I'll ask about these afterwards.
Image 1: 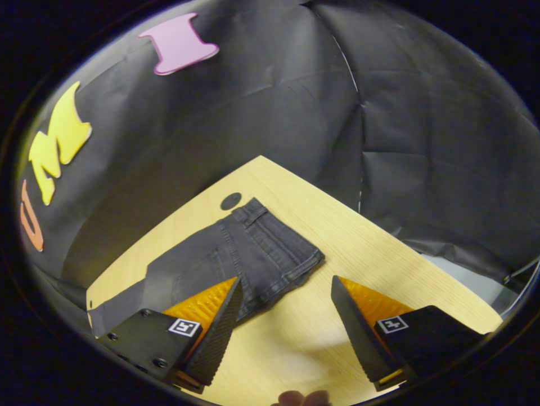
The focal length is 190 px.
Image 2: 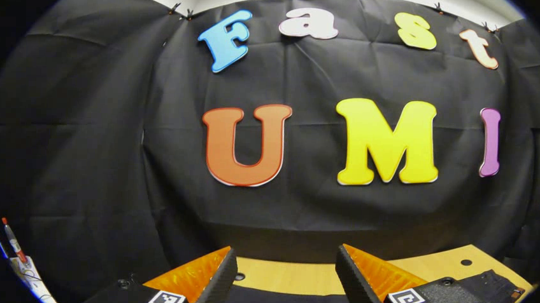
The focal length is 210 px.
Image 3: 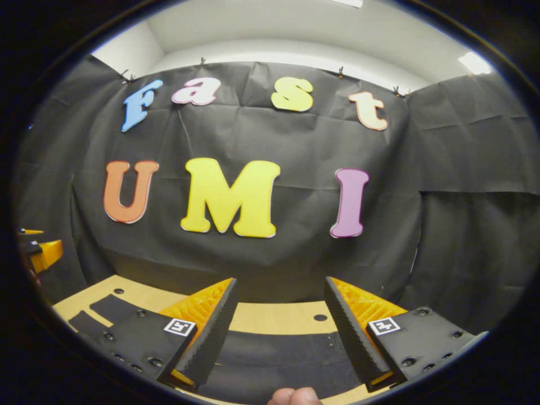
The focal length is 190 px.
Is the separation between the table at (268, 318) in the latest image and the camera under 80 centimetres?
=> Yes
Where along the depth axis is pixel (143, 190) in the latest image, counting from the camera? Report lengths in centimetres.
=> 58.8
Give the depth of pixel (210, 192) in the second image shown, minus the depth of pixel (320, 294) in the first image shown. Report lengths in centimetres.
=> 46.0
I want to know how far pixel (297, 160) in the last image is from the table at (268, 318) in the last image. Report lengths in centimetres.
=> 67.8
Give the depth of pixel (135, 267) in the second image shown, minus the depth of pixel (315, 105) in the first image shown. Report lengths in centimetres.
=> 7.3
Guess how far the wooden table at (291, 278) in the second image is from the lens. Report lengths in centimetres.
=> 45.7
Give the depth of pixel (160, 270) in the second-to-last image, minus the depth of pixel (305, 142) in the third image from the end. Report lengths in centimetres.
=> 9.2
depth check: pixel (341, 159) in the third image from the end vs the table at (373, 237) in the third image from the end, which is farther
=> pixel (341, 159) in the third image from the end
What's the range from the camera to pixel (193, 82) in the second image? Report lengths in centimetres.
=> 66.9
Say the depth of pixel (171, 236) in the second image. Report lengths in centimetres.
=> 66.8
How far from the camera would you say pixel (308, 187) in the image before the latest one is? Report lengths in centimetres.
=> 56.7
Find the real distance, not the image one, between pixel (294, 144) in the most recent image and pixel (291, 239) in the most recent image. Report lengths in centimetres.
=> 42.2
